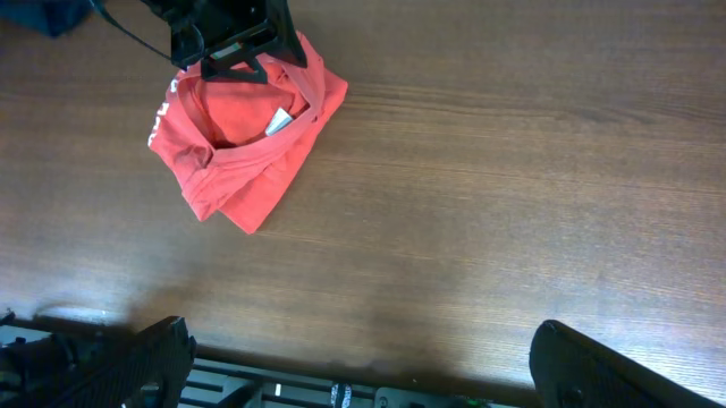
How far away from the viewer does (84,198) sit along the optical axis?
515 millimetres

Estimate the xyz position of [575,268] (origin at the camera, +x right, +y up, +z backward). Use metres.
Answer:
(0.238, -0.071, -0.403)

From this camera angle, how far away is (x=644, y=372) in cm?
6.6

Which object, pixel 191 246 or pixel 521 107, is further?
pixel 191 246

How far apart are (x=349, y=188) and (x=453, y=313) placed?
189mm

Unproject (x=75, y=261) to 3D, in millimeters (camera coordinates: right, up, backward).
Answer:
(-392, -80, -503)

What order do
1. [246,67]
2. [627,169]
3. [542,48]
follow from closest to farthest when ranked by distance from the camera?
[246,67], [627,169], [542,48]

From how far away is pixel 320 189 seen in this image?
0.46 metres

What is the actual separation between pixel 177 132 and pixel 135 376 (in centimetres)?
42.3

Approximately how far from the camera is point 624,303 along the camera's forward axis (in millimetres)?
390

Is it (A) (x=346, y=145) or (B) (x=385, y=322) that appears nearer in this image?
(B) (x=385, y=322)

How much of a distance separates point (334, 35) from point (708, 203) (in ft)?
1.57

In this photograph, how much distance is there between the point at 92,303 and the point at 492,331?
51.3 centimetres

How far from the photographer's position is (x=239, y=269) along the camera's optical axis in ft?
1.52

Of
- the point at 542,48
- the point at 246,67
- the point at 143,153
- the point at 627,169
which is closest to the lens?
the point at 246,67

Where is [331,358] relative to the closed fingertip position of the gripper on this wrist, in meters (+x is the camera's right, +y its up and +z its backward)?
(-0.032, -0.147, -0.334)

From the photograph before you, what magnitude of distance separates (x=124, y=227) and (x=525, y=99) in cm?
54.7

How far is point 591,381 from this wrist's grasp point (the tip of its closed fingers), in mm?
51

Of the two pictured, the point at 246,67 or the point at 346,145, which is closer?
the point at 246,67

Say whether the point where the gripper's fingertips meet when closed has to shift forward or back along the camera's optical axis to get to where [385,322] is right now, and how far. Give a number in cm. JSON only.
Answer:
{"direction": "forward", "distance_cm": 33.1}

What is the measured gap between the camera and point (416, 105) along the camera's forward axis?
45.9cm

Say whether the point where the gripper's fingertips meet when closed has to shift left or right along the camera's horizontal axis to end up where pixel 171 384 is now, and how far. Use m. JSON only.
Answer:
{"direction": "left", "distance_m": 0.045}

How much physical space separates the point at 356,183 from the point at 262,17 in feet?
0.72

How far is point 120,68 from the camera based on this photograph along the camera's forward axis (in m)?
0.54

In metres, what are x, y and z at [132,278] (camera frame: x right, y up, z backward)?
(-0.302, -0.100, -0.485)

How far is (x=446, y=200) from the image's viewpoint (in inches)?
17.17

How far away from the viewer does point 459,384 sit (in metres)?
0.40
